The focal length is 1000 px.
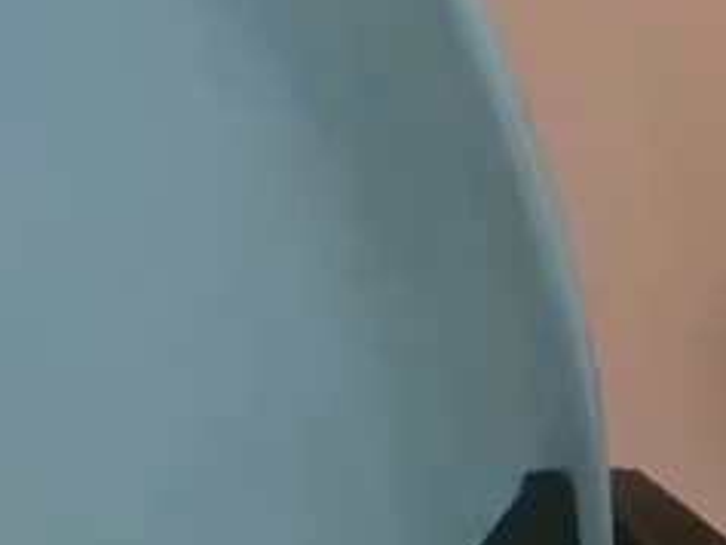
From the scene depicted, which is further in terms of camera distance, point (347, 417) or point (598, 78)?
point (598, 78)

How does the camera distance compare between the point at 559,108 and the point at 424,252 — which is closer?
the point at 424,252

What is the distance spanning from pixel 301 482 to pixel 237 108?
1.96 inches

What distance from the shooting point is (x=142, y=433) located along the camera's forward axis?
0.142 metres

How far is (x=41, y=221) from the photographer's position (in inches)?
5.62

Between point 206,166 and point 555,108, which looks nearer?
point 206,166

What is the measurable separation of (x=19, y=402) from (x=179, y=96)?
50 mm

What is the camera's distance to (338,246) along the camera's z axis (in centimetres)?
13.1

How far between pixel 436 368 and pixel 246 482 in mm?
32

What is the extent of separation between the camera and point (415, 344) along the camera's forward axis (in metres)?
0.127

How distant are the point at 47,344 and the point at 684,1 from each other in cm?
22.3

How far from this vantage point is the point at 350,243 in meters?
0.130

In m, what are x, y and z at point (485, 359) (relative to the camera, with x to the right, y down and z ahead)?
(0.015, 0.011, 0.122)

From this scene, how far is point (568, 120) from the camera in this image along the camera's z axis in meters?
0.287

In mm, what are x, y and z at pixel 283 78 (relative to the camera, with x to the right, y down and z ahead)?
(-9, -24, 128)

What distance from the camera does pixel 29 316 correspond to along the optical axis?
0.146 m

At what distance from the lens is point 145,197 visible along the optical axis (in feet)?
0.451

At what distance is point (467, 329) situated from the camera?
12.3cm

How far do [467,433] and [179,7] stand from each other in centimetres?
6.4

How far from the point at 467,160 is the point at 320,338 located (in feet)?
0.104

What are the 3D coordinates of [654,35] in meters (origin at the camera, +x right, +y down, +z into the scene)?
(0.087, -0.071, 0.291)
